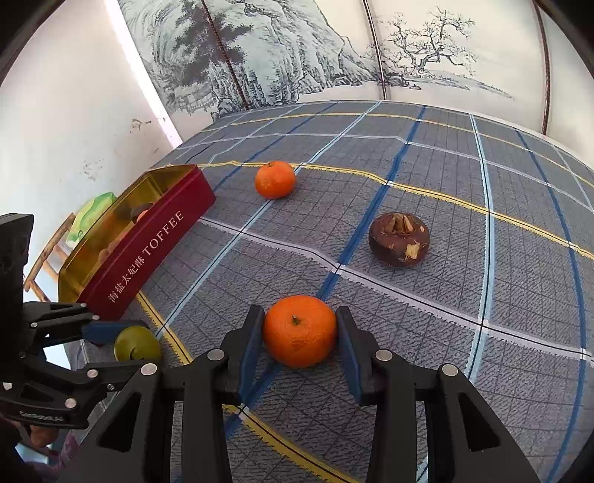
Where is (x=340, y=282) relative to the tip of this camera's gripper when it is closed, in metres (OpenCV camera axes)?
(0.027, -0.017, 0.017)

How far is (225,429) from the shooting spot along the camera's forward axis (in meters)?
0.10

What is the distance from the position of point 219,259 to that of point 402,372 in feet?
0.55

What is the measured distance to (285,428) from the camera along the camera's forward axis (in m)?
0.09

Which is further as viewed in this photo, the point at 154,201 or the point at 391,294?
the point at 154,201

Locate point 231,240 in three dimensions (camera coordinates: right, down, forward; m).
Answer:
(-0.060, -0.010, 0.204)

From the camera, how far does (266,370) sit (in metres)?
0.12

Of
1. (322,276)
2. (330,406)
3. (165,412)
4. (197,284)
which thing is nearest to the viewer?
(165,412)

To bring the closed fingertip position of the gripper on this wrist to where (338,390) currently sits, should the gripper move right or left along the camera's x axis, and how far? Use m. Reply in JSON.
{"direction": "right", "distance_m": 0.020}

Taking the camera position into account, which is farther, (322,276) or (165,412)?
(322,276)

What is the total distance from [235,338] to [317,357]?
0.04 meters

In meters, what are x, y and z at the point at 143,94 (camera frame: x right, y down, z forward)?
(-0.791, -0.810, 0.762)

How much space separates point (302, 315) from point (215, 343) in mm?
73

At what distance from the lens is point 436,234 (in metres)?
0.15

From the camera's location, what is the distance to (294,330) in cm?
10.1

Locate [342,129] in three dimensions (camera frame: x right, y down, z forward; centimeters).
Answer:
(7.2, -19.7, 32.5)

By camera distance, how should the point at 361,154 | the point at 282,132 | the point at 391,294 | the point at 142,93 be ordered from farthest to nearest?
the point at 142,93 > the point at 282,132 > the point at 361,154 > the point at 391,294

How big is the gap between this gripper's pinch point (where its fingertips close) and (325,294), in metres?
0.02

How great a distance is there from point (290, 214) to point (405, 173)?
0.13 m

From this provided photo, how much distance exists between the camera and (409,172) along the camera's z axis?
20.8 cm

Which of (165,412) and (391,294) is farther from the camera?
(391,294)

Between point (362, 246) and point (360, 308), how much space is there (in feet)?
0.16

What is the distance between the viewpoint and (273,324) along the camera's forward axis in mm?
106

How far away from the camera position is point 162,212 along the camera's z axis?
0.20 m

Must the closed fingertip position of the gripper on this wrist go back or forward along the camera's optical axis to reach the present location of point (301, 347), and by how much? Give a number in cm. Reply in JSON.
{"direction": "back", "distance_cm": 3.1}

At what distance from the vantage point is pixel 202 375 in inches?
2.59

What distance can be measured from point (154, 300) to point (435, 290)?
22.8 centimetres
